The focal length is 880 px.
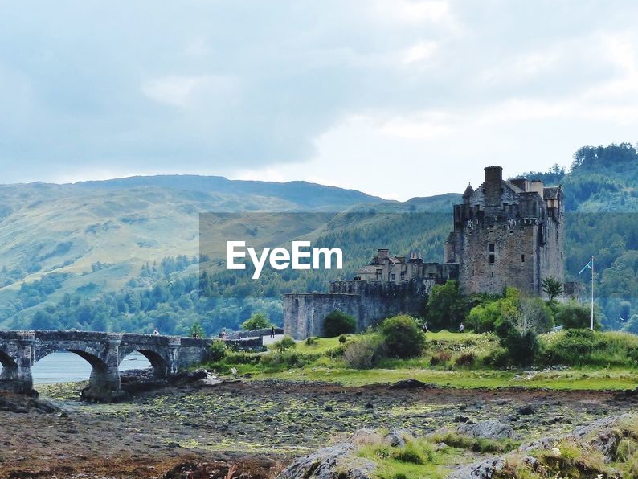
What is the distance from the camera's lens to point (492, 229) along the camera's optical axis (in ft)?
245

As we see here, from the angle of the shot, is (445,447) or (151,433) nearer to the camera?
(445,447)

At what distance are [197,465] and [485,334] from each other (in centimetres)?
4143

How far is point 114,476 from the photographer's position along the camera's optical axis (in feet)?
84.7

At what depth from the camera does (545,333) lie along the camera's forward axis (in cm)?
6073

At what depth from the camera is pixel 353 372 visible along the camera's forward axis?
60116 mm

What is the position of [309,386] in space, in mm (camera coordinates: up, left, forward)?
(-9325, 571, 56131)

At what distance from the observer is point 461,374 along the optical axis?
5508 cm

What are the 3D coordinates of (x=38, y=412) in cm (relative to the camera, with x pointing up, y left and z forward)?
(-948, 1533, 4886)

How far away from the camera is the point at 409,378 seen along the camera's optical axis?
5533 centimetres

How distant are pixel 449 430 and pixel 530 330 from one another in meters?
45.4

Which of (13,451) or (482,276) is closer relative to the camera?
(13,451)

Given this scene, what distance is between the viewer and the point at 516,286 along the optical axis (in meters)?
73.5

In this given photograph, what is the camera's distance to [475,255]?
75456 millimetres

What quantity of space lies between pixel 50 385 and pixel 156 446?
4834 cm

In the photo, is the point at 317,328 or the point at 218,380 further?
the point at 317,328

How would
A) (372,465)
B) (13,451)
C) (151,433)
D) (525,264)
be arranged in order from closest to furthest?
(372,465) < (13,451) < (151,433) < (525,264)

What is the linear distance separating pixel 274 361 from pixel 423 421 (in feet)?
100

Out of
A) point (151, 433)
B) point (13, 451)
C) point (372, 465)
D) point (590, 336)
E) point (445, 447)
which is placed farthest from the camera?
point (590, 336)

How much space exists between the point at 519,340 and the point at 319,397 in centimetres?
1465

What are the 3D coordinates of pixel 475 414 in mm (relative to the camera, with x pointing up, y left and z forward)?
(-7798, -6975, 39095)

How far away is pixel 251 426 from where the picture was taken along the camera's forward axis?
40.1 meters

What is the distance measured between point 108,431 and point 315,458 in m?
31.5
